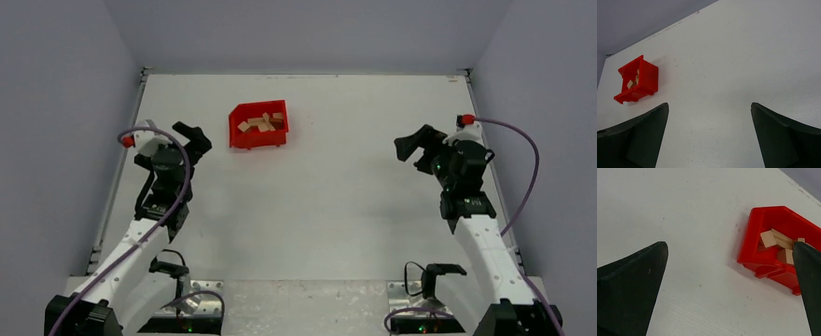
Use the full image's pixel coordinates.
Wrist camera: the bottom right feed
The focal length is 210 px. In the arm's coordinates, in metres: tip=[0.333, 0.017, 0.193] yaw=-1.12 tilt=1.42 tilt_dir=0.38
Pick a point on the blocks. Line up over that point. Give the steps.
Blocks: pixel (774, 239)
Where the gripper would land: (668, 303)
Gap right in the picture ~ 0.169 m
Gap up in the picture ~ 0.126 m
Picture right, in the arm's axes = (cos(yaw), sin(yaw)) = (cos(-1.12), sin(-1.12)) = (0.436, -0.900)
Picture up, in the arm's axes = (-sin(yaw), cos(yaw)) = (0.900, 0.436)
Move = gap right * picture right + gap up * picture up = 0.169 * (0.436, -0.900) + 0.126 * (0.900, 0.436) = (0.187, -0.097) m
Target = tip + move = (0.333, 0.017) + (0.187, -0.097) = (0.520, -0.080) m
Length of the move = sqrt(0.187**2 + (-0.097)**2) = 0.211 m
Lined up to begin with (within 0.02 m)? 0.211 >= 0.02, so no
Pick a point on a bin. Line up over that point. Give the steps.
Bin: pixel (753, 247)
Where the gripper would land: (668, 303)
Gap right in the picture ~ 0.112 m
Gap up in the picture ~ 0.091 m
Picture right, in the arm's axes = (cos(yaw), sin(yaw)) = (cos(-1.12), sin(-1.12)) = (0.436, -0.900)
Picture up, in the arm's axes = (-sin(yaw), cos(yaw)) = (0.900, 0.436)
Move = gap right * picture right + gap up * picture up = 0.112 * (0.436, -0.900) + 0.091 * (0.900, 0.436) = (0.131, -0.061) m
Target = tip + move = (0.333, 0.017) + (0.131, -0.061) = (0.464, -0.044) m
Length of the move = sqrt(0.131**2 + (-0.061)**2) = 0.145 m
Lined up to begin with (within 0.02 m)? 0.145 >= 0.02, so no
